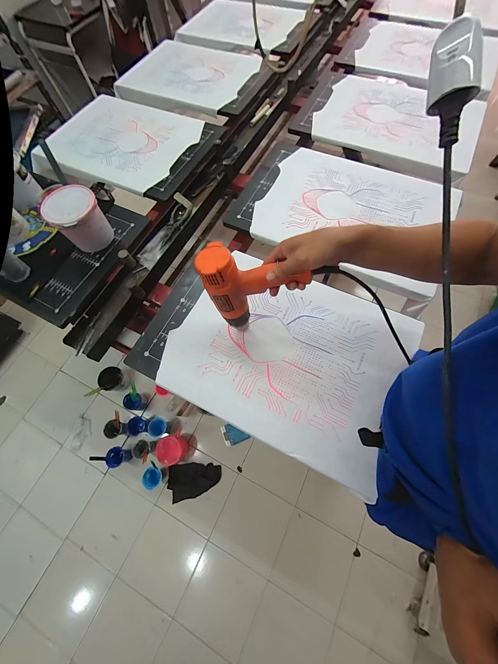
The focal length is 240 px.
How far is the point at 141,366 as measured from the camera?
22.13 inches

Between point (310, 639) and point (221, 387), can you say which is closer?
point (221, 387)

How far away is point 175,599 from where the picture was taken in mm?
1123

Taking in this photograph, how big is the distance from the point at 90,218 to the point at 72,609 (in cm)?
166.9

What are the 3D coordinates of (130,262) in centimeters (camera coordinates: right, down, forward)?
(-31.7, -18.6, 64.4)

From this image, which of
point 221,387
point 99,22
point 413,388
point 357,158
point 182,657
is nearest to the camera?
point 413,388

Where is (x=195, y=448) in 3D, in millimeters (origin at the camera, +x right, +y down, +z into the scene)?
(-295, 636, 1316)

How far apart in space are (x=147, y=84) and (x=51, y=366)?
5.458ft

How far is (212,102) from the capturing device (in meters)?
1.041

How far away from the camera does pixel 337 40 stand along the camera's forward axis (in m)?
1.131

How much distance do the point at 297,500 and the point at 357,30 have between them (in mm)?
2272

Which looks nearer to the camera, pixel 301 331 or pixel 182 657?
pixel 301 331

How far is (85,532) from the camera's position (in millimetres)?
1197

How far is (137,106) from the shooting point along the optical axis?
1003 mm

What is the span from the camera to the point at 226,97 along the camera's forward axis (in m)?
1.073

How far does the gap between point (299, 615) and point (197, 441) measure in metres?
0.877

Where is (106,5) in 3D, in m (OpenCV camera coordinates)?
(-0.948, -2.179, 1.608)

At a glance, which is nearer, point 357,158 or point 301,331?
point 301,331

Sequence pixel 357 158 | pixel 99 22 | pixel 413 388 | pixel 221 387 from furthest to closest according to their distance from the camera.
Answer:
pixel 99 22 → pixel 357 158 → pixel 221 387 → pixel 413 388

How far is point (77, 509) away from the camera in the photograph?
122.2 centimetres

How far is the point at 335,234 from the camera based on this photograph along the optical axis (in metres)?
0.334

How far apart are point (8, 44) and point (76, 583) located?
2573mm

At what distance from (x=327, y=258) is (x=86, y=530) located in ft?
5.466
